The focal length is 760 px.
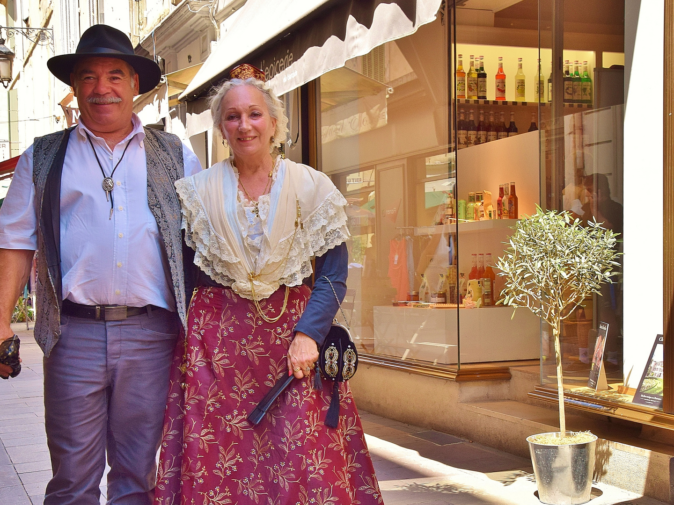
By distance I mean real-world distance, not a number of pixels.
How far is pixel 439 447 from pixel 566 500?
1.43m

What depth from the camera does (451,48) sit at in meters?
6.38

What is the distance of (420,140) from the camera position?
657 centimetres

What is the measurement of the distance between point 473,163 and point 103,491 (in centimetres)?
406

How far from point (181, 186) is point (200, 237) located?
24cm

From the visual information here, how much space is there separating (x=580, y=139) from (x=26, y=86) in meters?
26.8

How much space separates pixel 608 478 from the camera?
4370 mm

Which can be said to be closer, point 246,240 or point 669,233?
point 246,240

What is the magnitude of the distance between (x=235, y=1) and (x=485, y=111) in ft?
12.5

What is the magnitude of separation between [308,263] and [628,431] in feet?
9.20

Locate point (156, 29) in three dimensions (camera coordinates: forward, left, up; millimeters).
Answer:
(11793, 2811, 3474)

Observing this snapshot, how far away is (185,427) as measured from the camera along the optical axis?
264 cm

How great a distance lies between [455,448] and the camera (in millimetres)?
5390

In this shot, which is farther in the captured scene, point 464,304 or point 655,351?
point 464,304

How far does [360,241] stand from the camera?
24.0 ft

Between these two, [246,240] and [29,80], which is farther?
[29,80]

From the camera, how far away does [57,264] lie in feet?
8.71

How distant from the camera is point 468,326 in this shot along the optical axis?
6106 mm

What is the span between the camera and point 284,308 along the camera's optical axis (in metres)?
2.69

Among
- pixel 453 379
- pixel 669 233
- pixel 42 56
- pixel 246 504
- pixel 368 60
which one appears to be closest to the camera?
pixel 246 504

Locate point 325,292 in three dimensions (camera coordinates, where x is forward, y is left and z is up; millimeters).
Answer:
(2715, 41, -142)

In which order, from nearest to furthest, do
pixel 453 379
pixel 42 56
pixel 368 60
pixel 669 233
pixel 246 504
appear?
pixel 246 504, pixel 669 233, pixel 453 379, pixel 368 60, pixel 42 56

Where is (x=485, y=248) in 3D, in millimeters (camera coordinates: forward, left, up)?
(6404, -1255, 34)
